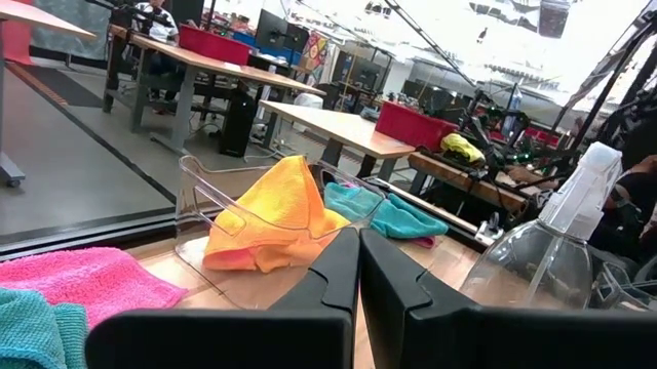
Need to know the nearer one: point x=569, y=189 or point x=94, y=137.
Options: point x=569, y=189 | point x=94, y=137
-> point x=569, y=189
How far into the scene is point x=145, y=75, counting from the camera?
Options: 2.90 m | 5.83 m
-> 2.90 m
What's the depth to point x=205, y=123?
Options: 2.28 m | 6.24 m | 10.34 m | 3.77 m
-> 3.77 m
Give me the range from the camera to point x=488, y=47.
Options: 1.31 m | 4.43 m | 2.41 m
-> 4.43 m
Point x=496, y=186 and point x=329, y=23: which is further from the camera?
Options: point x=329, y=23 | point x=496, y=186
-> point x=329, y=23
